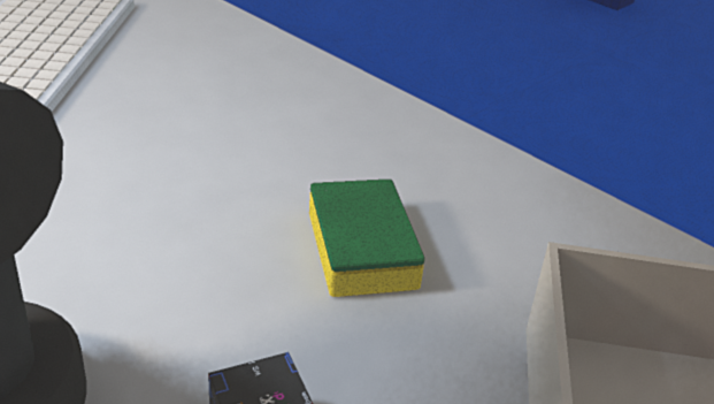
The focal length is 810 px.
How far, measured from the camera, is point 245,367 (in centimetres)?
44.9

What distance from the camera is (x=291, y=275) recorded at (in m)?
0.571

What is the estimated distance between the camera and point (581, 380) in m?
0.504

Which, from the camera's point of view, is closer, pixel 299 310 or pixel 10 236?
pixel 10 236

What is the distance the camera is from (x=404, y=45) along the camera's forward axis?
112.35 inches

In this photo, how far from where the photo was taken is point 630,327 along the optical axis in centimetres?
52.2

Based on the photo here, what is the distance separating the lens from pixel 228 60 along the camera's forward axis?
0.840 m

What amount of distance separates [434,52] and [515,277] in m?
2.319

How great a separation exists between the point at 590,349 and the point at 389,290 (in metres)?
0.139

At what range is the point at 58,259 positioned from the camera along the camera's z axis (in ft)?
1.865

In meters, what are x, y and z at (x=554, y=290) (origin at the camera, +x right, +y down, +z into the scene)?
(0.114, 0.051, 0.462)

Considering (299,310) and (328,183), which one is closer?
(299,310)

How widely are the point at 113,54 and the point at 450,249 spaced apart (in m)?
0.430

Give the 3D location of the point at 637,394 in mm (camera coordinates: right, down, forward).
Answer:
(174, 119, 498)

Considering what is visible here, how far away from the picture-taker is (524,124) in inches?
96.22

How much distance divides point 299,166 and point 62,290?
0.222 metres

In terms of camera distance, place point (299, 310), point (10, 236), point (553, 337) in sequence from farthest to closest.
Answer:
point (299, 310) → point (553, 337) → point (10, 236)

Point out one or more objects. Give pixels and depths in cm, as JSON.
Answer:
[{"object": "sponge", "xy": [365, 237], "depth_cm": 56.5}]
